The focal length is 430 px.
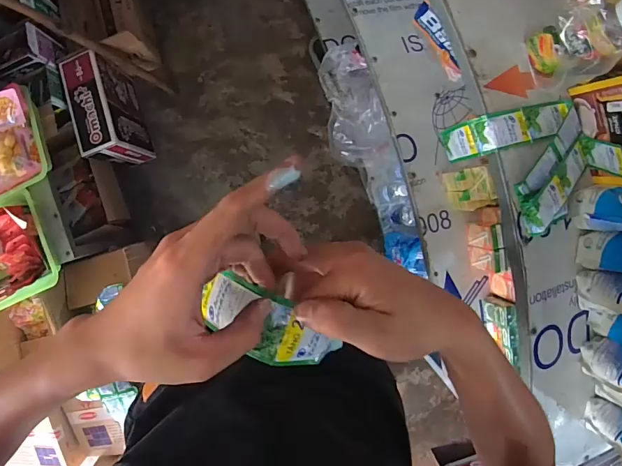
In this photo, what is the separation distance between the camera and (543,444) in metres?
0.342

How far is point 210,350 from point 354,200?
130.5 centimetres

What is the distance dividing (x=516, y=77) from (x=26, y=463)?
1663mm

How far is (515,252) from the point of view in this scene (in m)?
0.532

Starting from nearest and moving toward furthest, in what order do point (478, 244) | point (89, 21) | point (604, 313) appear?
point (604, 313), point (478, 244), point (89, 21)

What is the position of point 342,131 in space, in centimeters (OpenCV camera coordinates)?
(9.8, -29.6, 123.2)

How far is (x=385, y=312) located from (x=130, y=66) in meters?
1.235

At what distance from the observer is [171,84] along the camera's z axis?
139.3 cm

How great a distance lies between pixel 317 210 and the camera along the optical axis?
1493mm

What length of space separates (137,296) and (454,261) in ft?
2.793

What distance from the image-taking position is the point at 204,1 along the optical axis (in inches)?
55.44

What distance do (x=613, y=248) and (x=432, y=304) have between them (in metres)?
0.364

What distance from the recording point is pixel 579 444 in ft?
1.801

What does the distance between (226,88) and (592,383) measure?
4.506 feet

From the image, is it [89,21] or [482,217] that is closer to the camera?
[482,217]

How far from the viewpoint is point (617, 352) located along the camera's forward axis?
1.519 ft

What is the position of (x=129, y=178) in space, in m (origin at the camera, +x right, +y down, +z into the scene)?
(-0.635, -0.206, 1.425)

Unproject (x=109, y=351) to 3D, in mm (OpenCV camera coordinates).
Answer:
(-117, 69, 225)

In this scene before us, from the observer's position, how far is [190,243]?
22.3cm

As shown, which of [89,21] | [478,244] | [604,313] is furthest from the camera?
[89,21]

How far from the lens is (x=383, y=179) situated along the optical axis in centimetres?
133.8
